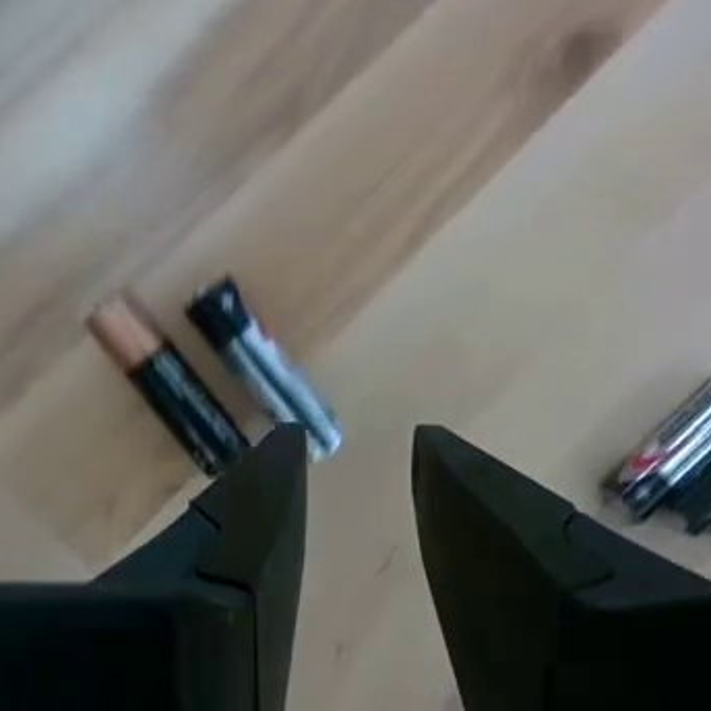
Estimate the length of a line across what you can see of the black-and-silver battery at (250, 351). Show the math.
Physical span ≈ 5.2 cm
Opposite edges: (204, 290), (329, 455)
Span in the image = √((329 - 204)² + (455 - 290)²) = 207 px
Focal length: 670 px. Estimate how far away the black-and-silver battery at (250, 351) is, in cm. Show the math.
Depth = focal length × physical span / span in the image = 670 × 5.2 / 207 = 16.8 cm
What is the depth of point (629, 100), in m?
0.18
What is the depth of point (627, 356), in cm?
18.4
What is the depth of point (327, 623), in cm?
17.9
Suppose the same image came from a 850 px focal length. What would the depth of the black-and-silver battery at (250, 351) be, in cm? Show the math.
Depth = focal length × physical span / span in the image = 850 × 5.2 / 207 = 21.4 cm
